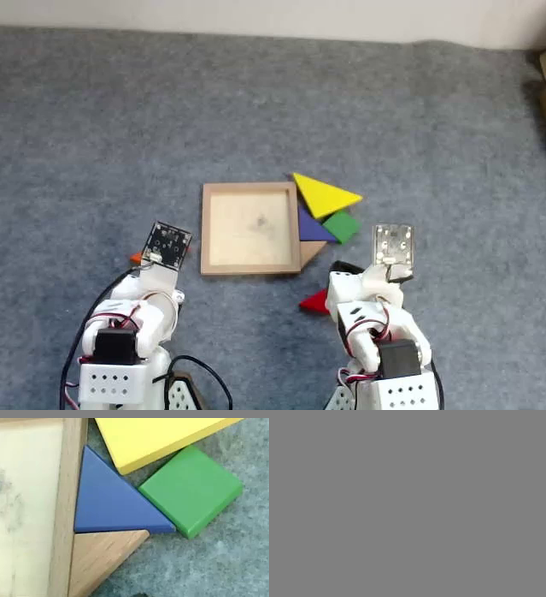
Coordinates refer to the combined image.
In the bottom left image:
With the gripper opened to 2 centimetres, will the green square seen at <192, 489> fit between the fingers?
no
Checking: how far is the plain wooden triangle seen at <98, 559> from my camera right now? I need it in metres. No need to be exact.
about 0.16 metres
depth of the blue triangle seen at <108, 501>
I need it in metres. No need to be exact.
about 0.17 metres
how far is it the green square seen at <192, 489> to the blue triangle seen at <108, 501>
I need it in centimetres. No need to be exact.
about 4 centimetres
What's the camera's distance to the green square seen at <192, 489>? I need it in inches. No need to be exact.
about 6 inches
